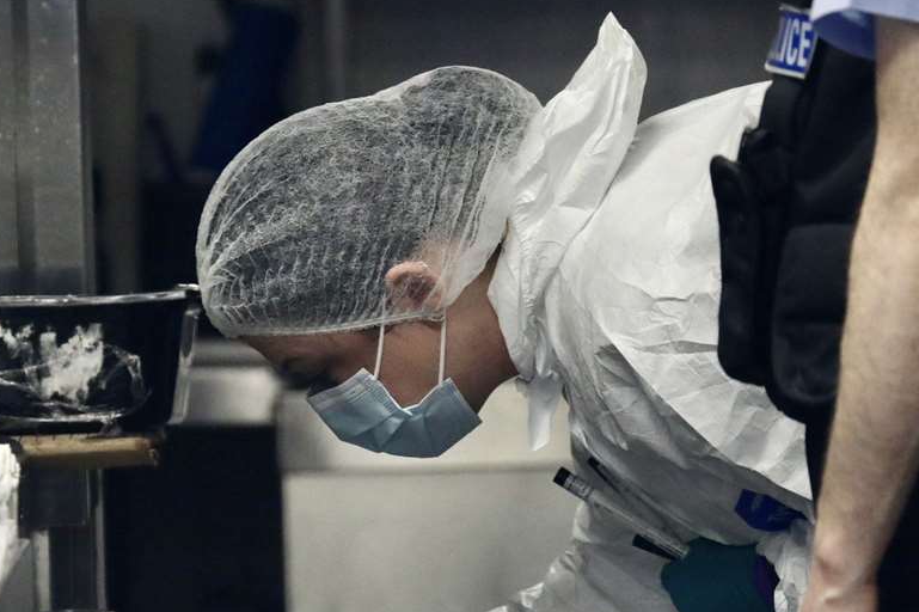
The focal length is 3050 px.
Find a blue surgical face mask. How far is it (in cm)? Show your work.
Position in the image: (391, 418)
Edges: (310, 402), (478, 416)
Size in pixels = √((478 − 310)² + (416 − 402)²) = 169 px
Real size ≈ 14.7 cm
Depth = focal length × real size ÷ size in pixels = 3050 × 14.7 ÷ 169 = 265.3 cm
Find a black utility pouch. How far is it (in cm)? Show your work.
Position in the image: (751, 252)
Edges: (743, 380), (753, 132)
Size in pixels = √((753 − 743)² + (380 − 132)²) = 248 px
Real size ≈ 17.6 cm
Depth = focal length × real size ÷ size in pixels = 3050 × 17.6 ÷ 248 = 216.5 cm
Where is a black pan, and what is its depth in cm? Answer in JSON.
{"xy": [35, 361], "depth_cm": 256.8}
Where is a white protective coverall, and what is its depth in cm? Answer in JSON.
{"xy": [630, 414], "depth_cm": 237.7}
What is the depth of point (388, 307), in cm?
259.8
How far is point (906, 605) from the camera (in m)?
2.104
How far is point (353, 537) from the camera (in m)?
3.444
